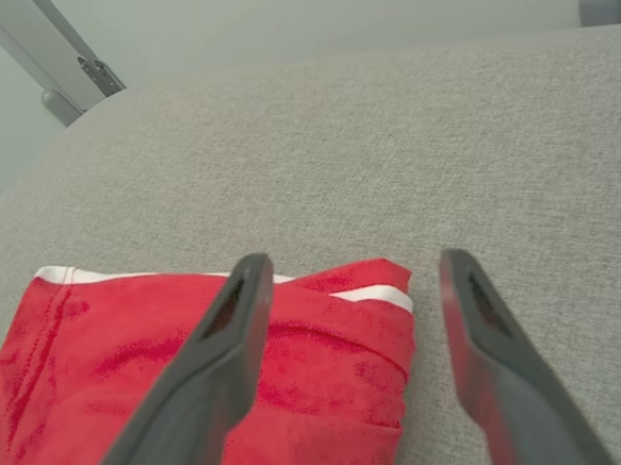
Query: Please estimate how far the spot at pixel (100, 387) lies from the spot at pixel (452, 200). Use m. Roughly is fine.
Result: approximately 0.18 m
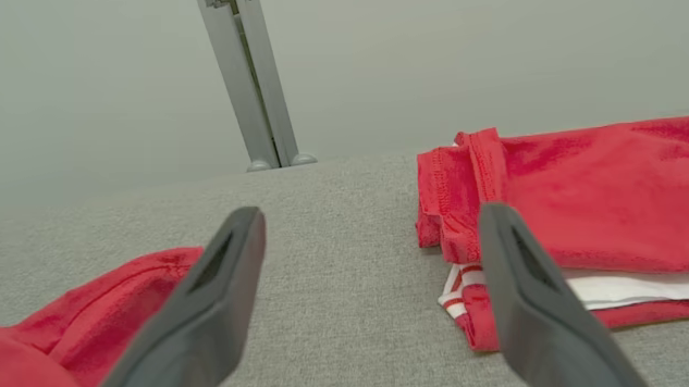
Query: Please estimate how far the spot at pixel (46, 350) lies from the spot at pixel (565, 124). Use m. Roughly is fine.
Result: approximately 0.68 m
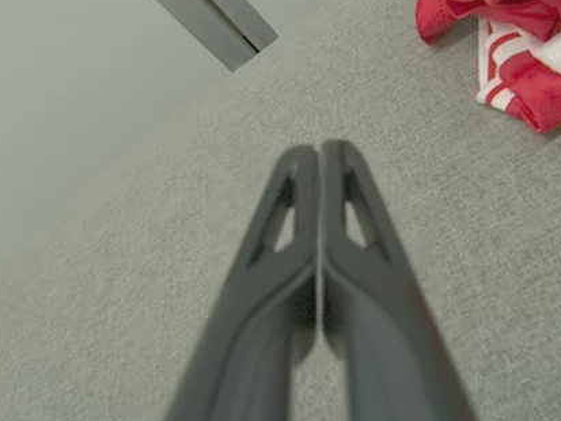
Query: Please estimate how far the spot at pixel (162, 52) lies from the spot at pixel (303, 262). Use m. Roughly is fine.
Result: approximately 0.74 m
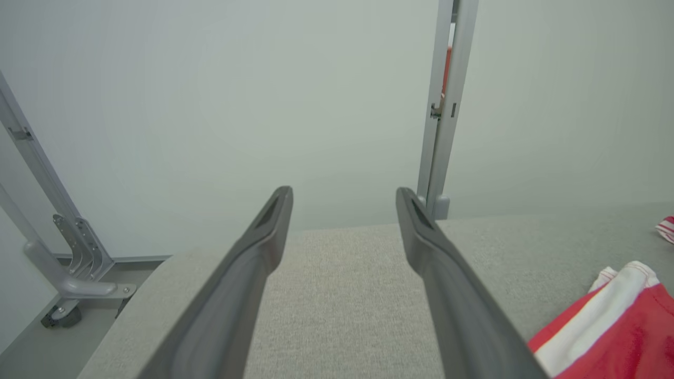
Query: Please estimate how far the spot at pixel (217, 120) lies from the spot at pixel (297, 26). Use m. Roughly is fine.
Result: approximately 0.28 m
